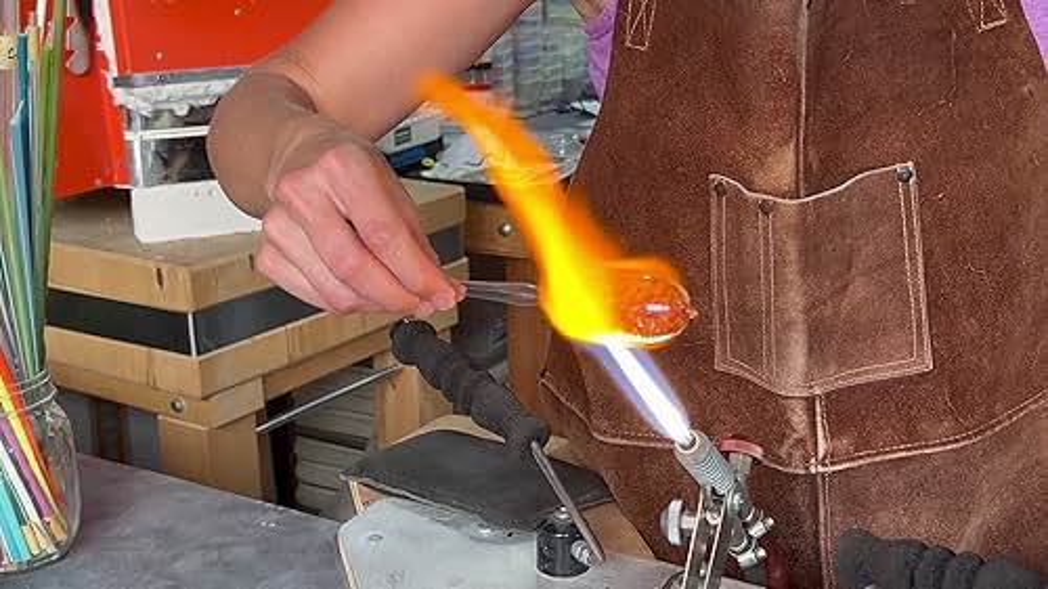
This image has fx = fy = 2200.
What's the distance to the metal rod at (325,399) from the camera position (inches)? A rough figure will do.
approximately 103 in
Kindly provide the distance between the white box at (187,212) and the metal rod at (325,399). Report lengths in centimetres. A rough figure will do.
approximately 33 cm
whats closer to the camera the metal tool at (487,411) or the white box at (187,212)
the metal tool
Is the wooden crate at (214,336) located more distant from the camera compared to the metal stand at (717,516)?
yes
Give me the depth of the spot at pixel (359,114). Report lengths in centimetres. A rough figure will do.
approximately 191 cm
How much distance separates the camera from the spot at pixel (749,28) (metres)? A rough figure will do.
approximately 1.70 m
